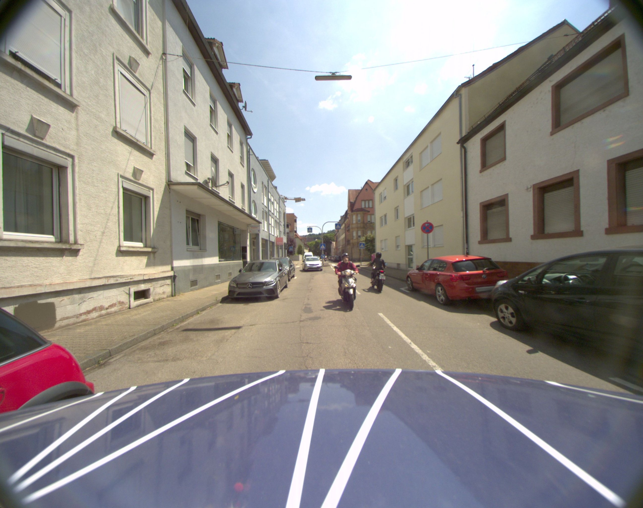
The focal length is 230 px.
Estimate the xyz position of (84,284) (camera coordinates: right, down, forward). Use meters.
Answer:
(-5.50, 0.63, 5.21)

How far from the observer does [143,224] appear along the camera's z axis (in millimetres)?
7217

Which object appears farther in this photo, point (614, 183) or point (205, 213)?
point (205, 213)

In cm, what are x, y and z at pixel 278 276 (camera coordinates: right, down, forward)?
(-179, 82, 917)

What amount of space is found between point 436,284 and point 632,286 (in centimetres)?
420

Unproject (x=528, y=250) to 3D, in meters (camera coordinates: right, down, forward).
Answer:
(7.04, -0.21, 7.74)

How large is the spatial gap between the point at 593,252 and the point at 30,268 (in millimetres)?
12674

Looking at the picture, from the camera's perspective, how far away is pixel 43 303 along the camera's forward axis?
441cm

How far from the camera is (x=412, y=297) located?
8.78 meters

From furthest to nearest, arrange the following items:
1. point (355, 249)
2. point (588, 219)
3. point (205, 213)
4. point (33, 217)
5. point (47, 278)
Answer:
point (355, 249) > point (205, 213) > point (588, 219) > point (33, 217) > point (47, 278)

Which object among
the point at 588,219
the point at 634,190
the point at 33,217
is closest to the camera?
the point at 33,217

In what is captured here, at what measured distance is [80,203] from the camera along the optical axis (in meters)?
5.18

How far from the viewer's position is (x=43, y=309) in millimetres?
4407

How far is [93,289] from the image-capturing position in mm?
5335

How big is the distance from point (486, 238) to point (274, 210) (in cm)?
2453

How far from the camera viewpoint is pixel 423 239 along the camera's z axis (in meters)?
16.1

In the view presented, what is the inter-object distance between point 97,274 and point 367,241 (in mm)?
28912

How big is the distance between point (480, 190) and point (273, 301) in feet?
33.0

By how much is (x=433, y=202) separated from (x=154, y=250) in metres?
14.9

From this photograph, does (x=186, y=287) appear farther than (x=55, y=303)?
Yes

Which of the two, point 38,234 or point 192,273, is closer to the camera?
point 38,234

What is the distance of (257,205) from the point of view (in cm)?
2092

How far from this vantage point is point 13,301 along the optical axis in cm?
393
